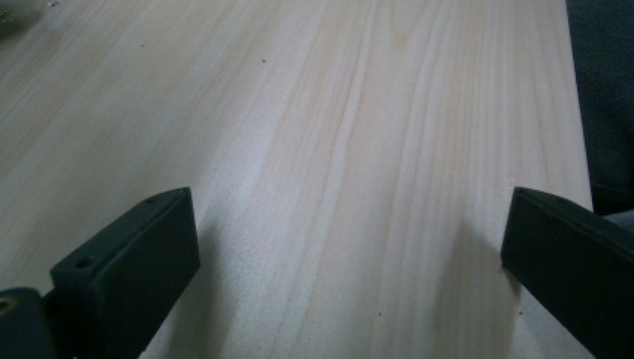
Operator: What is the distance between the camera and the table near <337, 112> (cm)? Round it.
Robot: 12 cm or so.
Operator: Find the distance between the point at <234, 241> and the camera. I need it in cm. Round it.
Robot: Estimated at 10 cm.
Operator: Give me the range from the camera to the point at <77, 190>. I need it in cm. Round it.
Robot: 11 cm.
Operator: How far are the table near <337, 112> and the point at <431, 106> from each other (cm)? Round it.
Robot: I get 4 cm.
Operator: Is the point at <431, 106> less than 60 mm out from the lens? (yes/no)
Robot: No
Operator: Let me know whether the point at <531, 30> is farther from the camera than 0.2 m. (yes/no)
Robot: No
